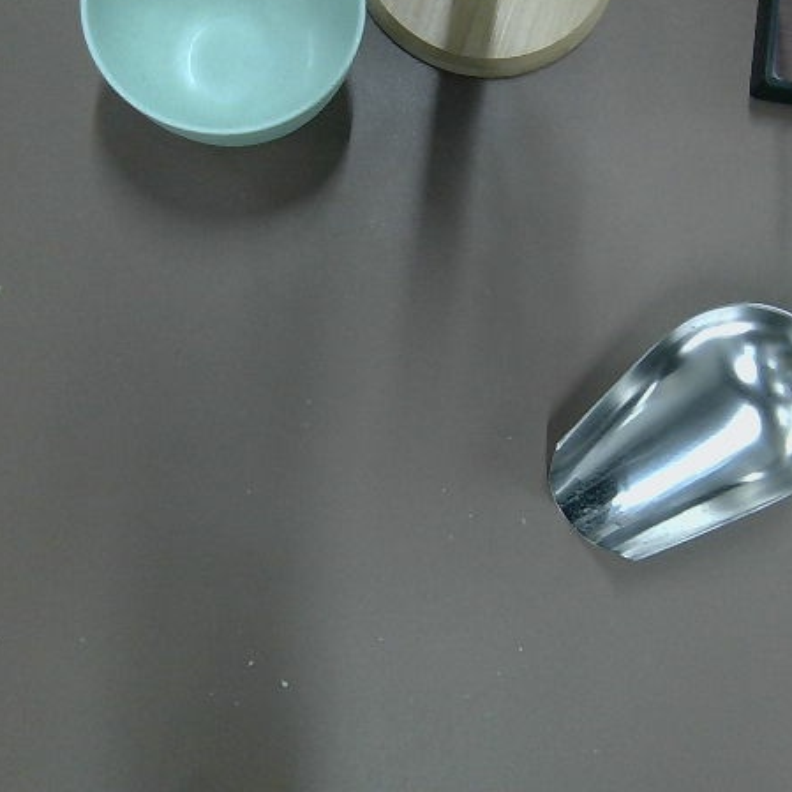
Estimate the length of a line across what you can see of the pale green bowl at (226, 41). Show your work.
Real size ≈ 12.6 cm
Edges: (89, 44), (358, 44)
Size in the image = 358 - 89 = 269 px
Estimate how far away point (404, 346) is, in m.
0.427
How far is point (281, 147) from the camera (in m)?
0.438
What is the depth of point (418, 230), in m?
0.437
